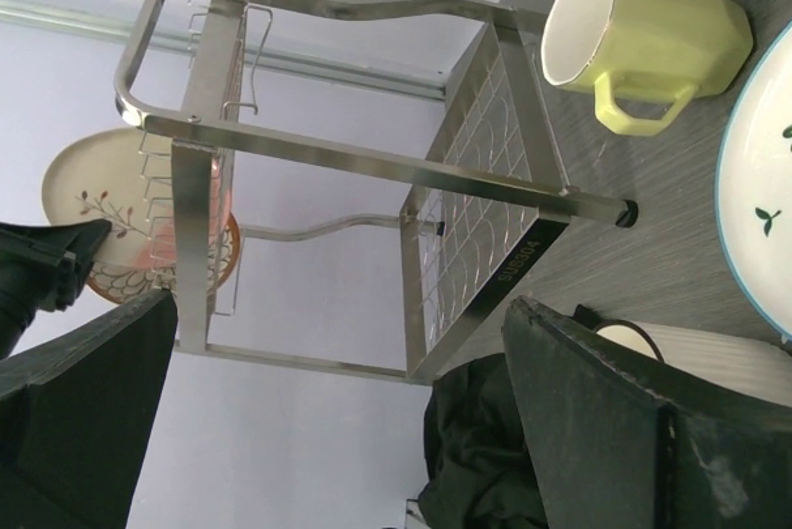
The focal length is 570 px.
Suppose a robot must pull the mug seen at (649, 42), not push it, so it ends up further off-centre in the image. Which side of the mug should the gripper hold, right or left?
right

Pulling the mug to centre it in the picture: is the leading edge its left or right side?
left

